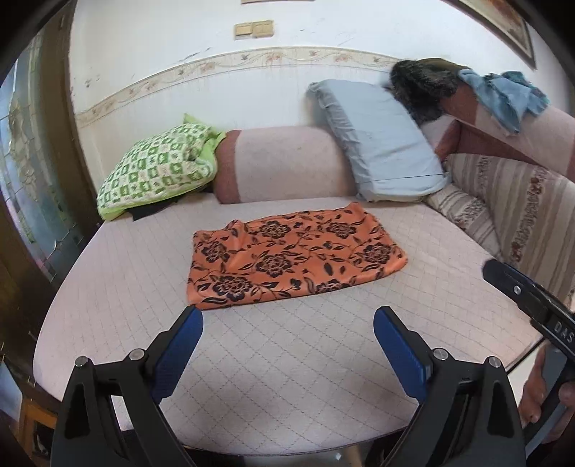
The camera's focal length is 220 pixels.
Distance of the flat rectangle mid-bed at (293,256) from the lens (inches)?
19.1 inches.
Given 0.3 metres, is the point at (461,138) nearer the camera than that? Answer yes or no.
No.
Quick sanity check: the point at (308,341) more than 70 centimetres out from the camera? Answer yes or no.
No.
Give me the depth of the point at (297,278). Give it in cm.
42.9 centimetres.
